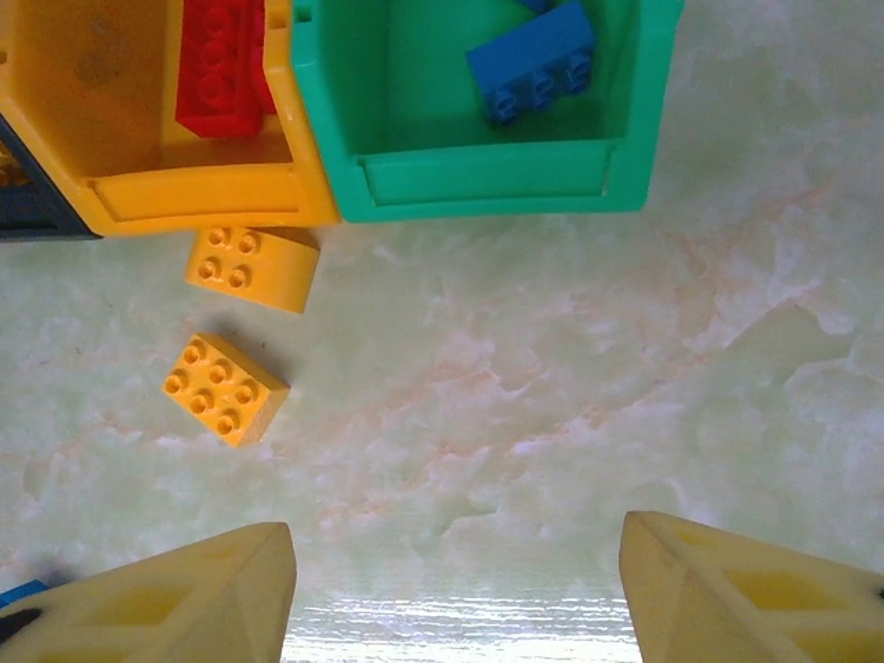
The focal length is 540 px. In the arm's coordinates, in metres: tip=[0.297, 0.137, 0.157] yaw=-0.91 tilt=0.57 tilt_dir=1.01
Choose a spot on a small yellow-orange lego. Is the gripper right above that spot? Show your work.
Small yellow-orange lego: pixel (216, 383)
Where the gripper would land: (526, 446)
Error right in the image: about -0.133 m
Error up in the image: about 0.030 m
Image right, in the arm's axes = (cos(yaw), sin(yaw)) = (cos(-0.91), sin(-0.91)) = (0.614, -0.790)
Image up, in the arm's axes = (-sin(yaw), cos(yaw)) = (0.790, 0.614)
Move = error right * image right + error up * image up = -0.133 * (0.614, -0.790) + 0.030 * (0.790, 0.614) = (-0.058, 0.123) m
Target = tip + move = (0.297, 0.137) + (-0.058, 0.123) = (0.239, 0.260) m
Length of the move = sqrt((-0.058)^2 + 0.123^2) = 0.136 m
Lined up (within 0.02 m)? 0.136 >= 0.02, so no
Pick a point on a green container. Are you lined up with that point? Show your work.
Green container: pixel (406, 173)
Where the gripper would land: (526, 446)
Error right in the image: about -0.038 m
Error up in the image: about 0.108 m
Image right, in the arm's axes = (cos(yaw), sin(yaw)) = (cos(-0.91), sin(-0.91)) = (0.614, -0.790)
Image up, in the arm's axes = (-sin(yaw), cos(yaw)) = (0.790, 0.614)
Move = error right * image right + error up * image up = -0.038 * (0.614, -0.790) + 0.108 * (0.790, 0.614) = (0.062, 0.096) m
Target = tip + move = (0.297, 0.137) + (0.062, 0.096) = (0.359, 0.233) m
Length of the move = sqrt(0.062^2 + 0.096^2) = 0.114 m
Lined up (within 0.02 m)? 0.114 >= 0.02, so no
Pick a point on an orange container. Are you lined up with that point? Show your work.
Orange container: pixel (87, 65)
Where the gripper would land: (526, 446)
Error right in the image: about -0.176 m
Error up in the image: about 0.168 m
Image right, in the arm's axes = (cos(yaw), sin(yaw)) = (cos(-0.91), sin(-0.91)) = (0.614, -0.790)
Image up, in the arm's axes = (-sin(yaw), cos(yaw)) = (0.790, 0.614)
Move = error right * image right + error up * image up = -0.176 * (0.614, -0.790) + 0.168 * (0.790, 0.614) = (0.025, 0.242) m
Target = tip + move = (0.297, 0.137) + (0.025, 0.242) = (0.322, 0.379) m
Length of the move = sqrt(0.025^2 + 0.242^2) = 0.243 m
Lined up (within 0.02 m)? 0.243 >= 0.02, so no
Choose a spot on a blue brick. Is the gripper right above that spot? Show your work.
Blue brick: pixel (539, 62)
Where the gripper would land: (526, 446)
Error right in the image: about 0.015 m
Error up in the image: about 0.149 m
Image right, in the arm's axes = (cos(yaw), sin(yaw)) = (cos(-0.91), sin(-0.91)) = (0.614, -0.790)
Image up, in the arm's axes = (-sin(yaw), cos(yaw)) = (0.790, 0.614)
Move = error right * image right + error up * image up = 0.015 * (0.614, -0.790) + 0.149 * (0.790, 0.614) = (0.127, 0.080) m
Target = tip + move = (0.297, 0.137) + (0.127, 0.080) = (0.424, 0.217) m
Length of the move = sqrt(0.127^2 + 0.080^2) = 0.150 m
Lined up (within 0.02 m)? 0.150 >= 0.02, so no
